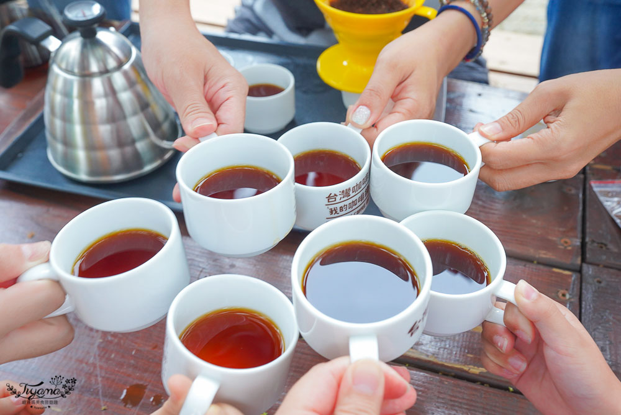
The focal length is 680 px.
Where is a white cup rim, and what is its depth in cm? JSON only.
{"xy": [374, 323], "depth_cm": 36.9}
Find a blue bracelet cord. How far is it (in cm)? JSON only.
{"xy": [476, 28], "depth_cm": 63.2}
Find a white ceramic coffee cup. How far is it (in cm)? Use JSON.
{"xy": [123, 288], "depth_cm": 40.8}
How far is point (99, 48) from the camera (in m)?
0.592
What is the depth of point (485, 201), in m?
0.588
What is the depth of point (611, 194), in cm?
58.3
